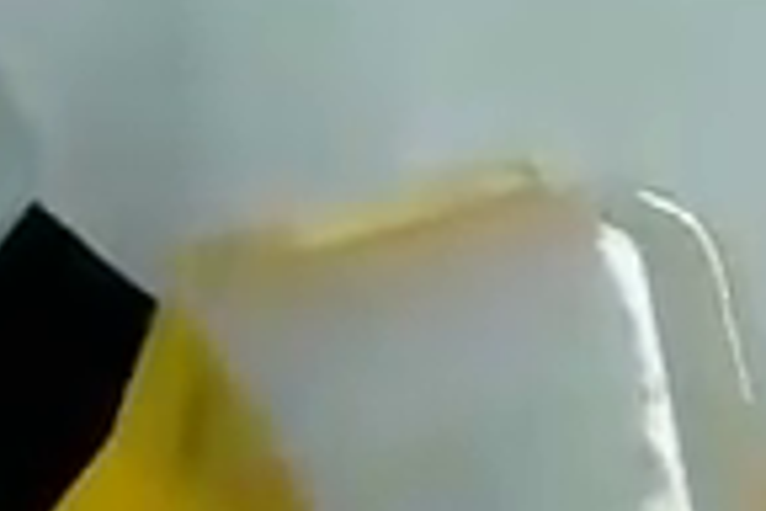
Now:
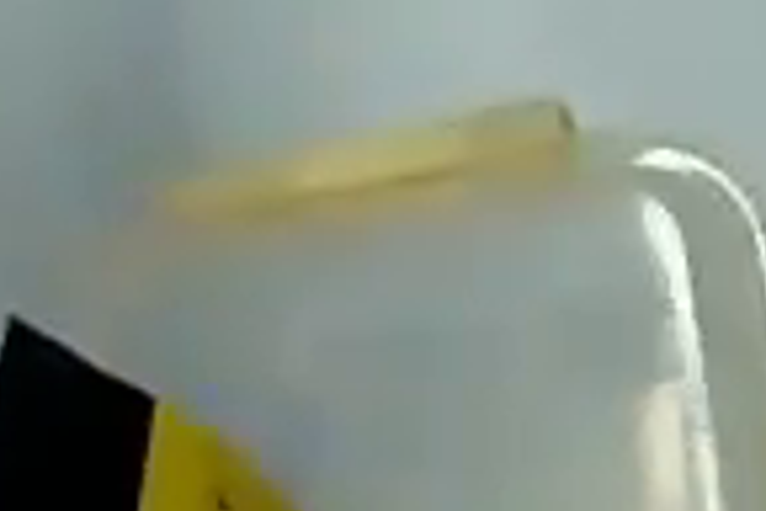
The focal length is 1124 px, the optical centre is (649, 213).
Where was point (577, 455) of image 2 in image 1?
[555, 478]
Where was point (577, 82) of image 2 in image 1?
[542, 142]
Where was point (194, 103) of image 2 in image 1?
[188, 206]
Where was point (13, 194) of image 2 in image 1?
hidden
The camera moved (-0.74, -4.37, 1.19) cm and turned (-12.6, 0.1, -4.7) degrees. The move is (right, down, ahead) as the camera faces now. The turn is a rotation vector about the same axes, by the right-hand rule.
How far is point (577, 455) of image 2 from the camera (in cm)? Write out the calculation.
In image 1: (555, 478)
Lens distortion: small
With the camera's turn undone = (555, 478) rotated by (12.6, -0.1, 4.7) degrees = (545, 218)
Shift in y = 218 - 455 = -237 px
Pixels from centre = 218 - 213 = 5 px
Depth = (focal length * move down - pixels from centre * move ahead) / shift = (1124 * (-4.37) - 5 * 1.19) / (-237) = (-4911.88 - 5.95) / (-237) = -4917.83 / (-237) = 20.8 cm
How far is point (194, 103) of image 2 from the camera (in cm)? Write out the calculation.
In image 1: (188, 206)
Lens distortion: too large to triangulate
Depth by eye ≈ 24.5 cm
